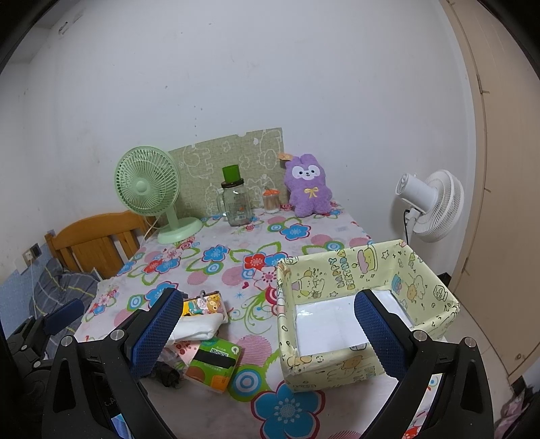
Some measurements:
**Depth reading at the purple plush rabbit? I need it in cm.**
Roughly 62.6 centimetres

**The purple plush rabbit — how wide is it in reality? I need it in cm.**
Roughly 11.9 centimetres

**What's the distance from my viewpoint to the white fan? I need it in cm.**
Roughly 55.9 centimetres

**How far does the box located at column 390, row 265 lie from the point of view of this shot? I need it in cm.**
Roughly 27.9 centimetres

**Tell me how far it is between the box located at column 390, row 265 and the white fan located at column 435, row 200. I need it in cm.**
Roughly 52.1 centimetres

